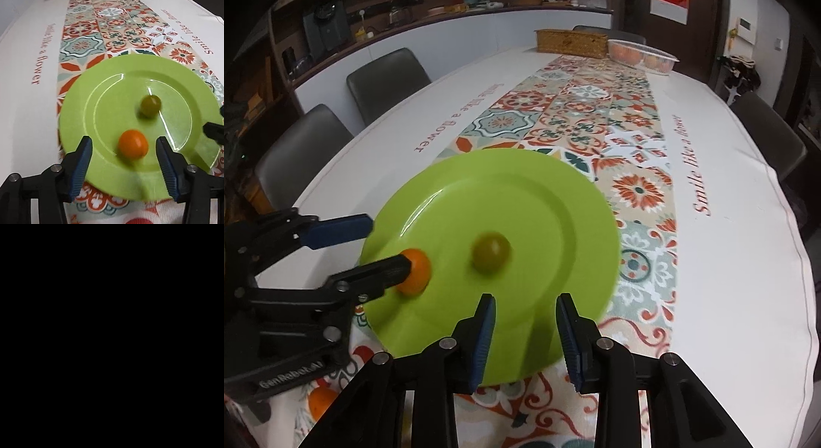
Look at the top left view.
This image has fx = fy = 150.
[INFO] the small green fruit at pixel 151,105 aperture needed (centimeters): 2.6
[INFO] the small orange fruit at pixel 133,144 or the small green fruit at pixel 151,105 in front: small orange fruit
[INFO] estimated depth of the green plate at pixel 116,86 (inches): 8.9
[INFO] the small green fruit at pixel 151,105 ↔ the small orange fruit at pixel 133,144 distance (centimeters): 5.7
